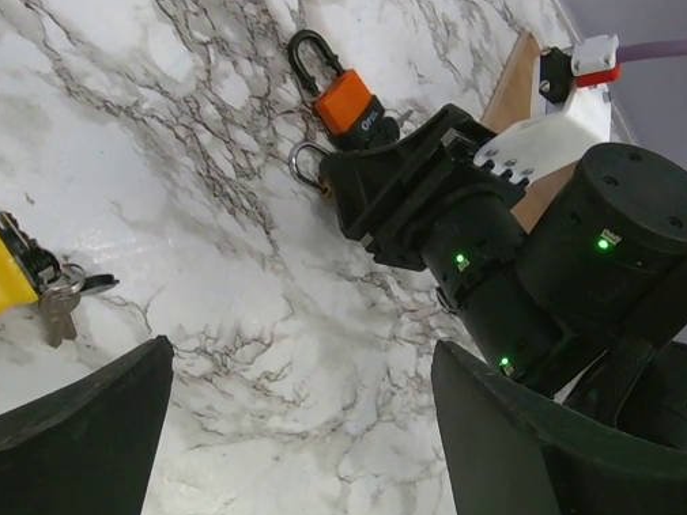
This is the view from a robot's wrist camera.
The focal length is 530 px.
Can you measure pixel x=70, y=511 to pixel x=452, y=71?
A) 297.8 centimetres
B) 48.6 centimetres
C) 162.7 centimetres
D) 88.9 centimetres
B
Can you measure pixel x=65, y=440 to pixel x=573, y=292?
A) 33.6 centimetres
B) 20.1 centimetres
B
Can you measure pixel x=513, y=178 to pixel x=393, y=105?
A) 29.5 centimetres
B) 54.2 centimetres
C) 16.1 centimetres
C
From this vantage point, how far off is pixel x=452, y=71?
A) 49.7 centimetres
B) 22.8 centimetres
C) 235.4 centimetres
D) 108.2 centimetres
A
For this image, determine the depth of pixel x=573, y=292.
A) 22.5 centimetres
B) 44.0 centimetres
A
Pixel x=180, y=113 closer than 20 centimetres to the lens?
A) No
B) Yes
A
